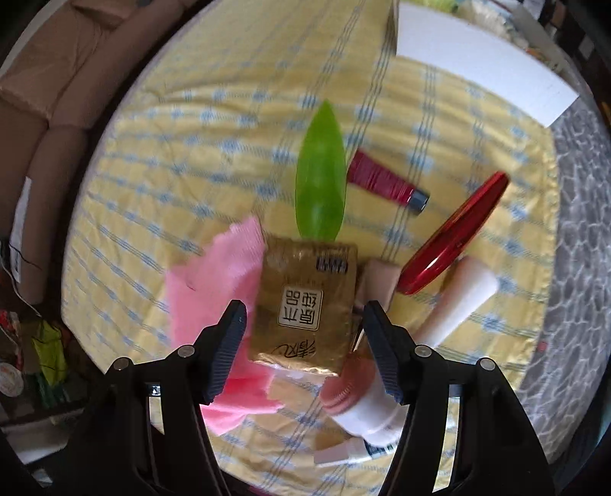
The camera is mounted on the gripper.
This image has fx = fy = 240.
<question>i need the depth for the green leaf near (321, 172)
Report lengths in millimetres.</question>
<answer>148 mm</answer>
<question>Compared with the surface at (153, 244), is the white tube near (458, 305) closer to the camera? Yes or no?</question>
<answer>yes</answer>
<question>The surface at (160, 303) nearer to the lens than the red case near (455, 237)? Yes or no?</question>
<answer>no</answer>
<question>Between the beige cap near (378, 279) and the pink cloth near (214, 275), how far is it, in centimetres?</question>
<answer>10.4 cm</answer>
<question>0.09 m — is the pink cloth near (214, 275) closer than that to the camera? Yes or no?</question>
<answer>no</answer>
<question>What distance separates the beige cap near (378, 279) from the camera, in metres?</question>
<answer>0.121 m</answer>
